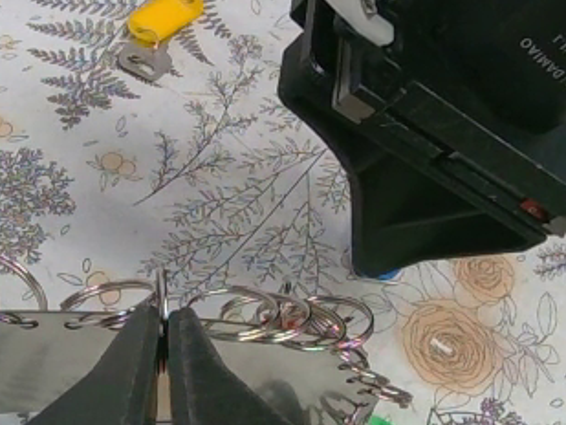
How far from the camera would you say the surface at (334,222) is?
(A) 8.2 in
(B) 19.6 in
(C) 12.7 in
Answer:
C
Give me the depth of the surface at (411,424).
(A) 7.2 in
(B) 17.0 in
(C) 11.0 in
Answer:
C
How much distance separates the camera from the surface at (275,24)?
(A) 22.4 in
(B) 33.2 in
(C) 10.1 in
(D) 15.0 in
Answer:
D
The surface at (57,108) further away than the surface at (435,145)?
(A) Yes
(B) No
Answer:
A
